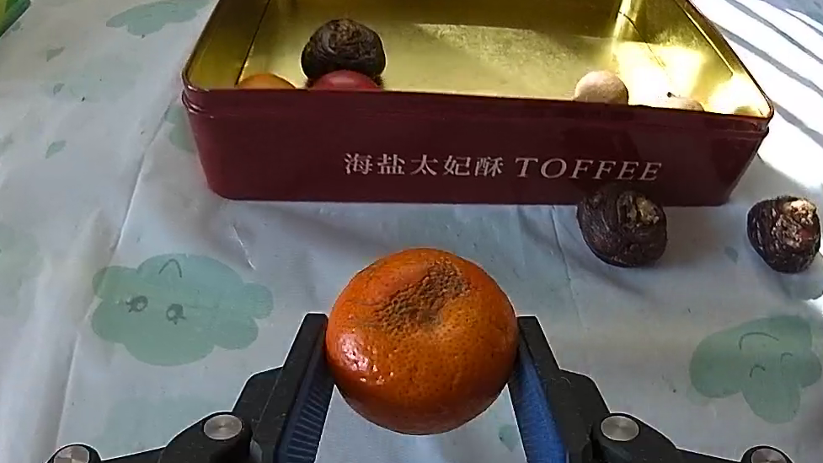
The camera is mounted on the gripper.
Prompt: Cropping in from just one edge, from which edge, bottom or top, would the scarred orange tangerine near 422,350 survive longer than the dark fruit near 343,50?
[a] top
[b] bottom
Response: [a]

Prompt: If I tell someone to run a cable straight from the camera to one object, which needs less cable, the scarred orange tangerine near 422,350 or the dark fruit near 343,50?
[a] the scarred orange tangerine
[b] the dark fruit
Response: [a]

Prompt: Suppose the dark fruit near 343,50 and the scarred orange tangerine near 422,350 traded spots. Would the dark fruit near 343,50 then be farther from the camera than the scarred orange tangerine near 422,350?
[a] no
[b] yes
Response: [a]

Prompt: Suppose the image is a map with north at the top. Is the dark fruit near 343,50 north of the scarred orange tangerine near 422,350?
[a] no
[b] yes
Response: [b]

